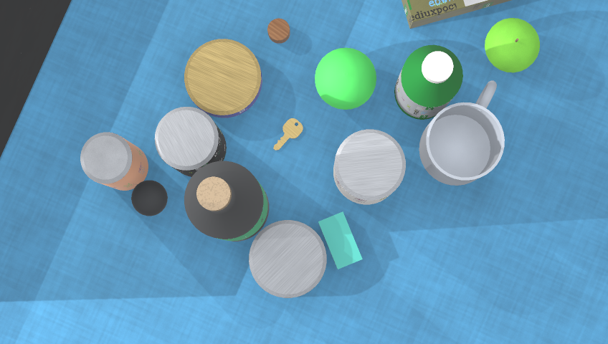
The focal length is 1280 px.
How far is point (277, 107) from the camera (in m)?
1.443
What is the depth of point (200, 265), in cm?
143.2
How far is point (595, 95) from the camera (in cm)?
144.1
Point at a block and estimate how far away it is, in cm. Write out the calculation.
Position in the image: (340, 240)
Edges: (330, 216), (350, 264)
Apparent size = √((350 − 330)² + (264 − 216)²) = 52 px
Actual size ≈ 5.7 cm
Depth = focal length × actual size / apparent size = 1280 × 5.7 / 52 = 140.3 cm
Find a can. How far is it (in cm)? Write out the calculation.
Position in the image: (189, 140)
Edges: (159, 154), (217, 126)
Apparent size = √((217 − 159)² + (154 − 126)²) = 64 px
Actual size ≈ 6.6 cm
Depth = focal length × actual size / apparent size = 1280 × 6.6 / 64 = 132.0 cm
